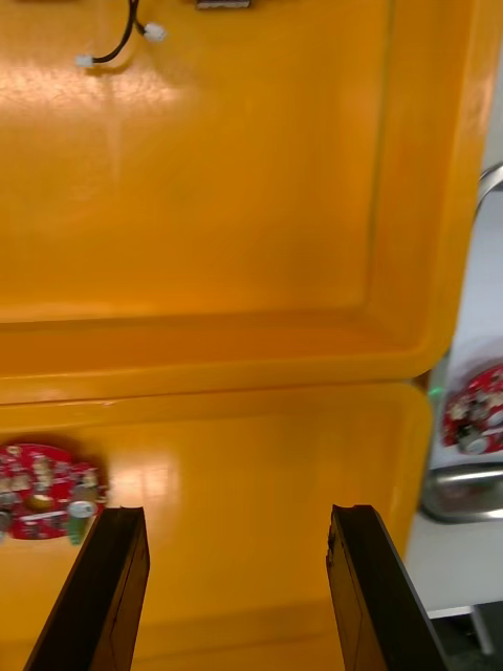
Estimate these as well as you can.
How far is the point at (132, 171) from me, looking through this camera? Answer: Its depth is about 22.7 centimeters.
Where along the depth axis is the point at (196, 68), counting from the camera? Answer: Its depth is about 21.5 centimeters.
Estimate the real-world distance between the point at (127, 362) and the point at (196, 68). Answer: Approximately 15.7 centimeters.
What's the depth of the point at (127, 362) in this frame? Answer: That's 20.3 centimeters.
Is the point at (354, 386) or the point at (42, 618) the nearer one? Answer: The nearer one is the point at (354, 386).
